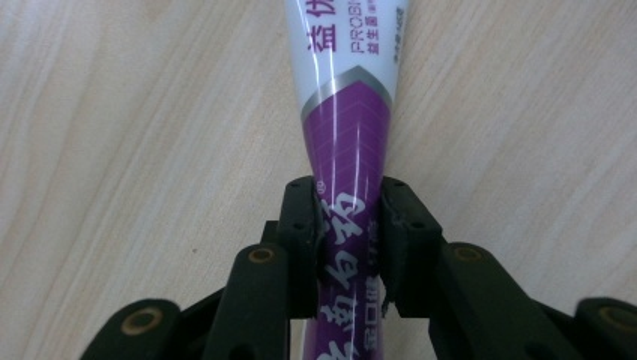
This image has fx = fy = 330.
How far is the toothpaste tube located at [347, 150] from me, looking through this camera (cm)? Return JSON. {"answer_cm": 7}
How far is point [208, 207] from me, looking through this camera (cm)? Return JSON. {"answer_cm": 12}
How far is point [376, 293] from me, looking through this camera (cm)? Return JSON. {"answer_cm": 8}
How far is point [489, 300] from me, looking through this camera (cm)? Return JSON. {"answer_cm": 5}
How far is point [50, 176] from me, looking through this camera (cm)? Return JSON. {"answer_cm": 13}
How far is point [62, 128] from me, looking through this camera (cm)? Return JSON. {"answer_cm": 13}
